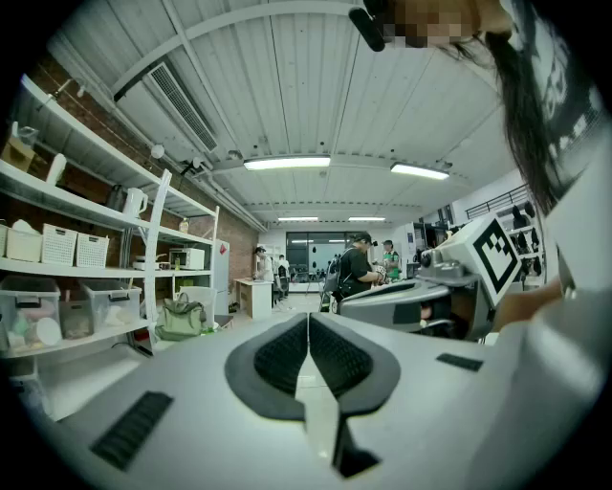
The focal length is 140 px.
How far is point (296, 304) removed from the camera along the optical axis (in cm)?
370.9

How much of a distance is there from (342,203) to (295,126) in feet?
8.816

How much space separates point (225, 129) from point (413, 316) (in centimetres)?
245.5

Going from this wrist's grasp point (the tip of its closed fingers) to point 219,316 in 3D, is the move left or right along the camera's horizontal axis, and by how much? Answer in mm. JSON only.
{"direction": "left", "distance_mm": 1185}

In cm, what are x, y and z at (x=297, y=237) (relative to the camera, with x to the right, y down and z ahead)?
(-31.7, -19.6, 484.0)

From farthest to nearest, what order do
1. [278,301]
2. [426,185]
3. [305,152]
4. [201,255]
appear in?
[278,301]
[426,185]
[305,152]
[201,255]

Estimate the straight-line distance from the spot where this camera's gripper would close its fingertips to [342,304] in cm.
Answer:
4.2

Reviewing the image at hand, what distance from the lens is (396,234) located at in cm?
479.0

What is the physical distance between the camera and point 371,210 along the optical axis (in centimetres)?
403.3

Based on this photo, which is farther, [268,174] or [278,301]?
[278,301]

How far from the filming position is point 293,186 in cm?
312.1

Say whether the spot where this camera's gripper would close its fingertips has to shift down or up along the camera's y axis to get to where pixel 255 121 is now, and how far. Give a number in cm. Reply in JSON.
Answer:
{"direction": "up", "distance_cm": 161.6}

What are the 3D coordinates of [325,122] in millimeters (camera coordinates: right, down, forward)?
(236, -1559, 1537)

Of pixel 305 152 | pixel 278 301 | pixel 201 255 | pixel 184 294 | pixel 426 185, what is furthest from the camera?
pixel 278 301

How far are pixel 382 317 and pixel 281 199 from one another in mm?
3922

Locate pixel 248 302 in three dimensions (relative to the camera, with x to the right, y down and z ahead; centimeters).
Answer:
(-125.6, 126.2, 281.6)

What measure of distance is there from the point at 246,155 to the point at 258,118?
77.1 cm

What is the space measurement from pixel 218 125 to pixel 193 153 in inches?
19.52

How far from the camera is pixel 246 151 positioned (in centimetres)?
197.7

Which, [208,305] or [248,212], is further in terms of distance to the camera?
[248,212]

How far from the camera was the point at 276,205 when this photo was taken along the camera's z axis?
3970mm

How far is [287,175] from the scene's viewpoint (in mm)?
2719

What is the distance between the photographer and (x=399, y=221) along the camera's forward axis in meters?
4.643

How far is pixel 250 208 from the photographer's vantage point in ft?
12.997

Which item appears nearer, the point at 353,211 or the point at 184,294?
the point at 184,294

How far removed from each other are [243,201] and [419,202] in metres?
5.139

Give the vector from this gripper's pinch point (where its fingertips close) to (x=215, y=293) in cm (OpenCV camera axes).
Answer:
(-88.6, 42.4, 109.9)
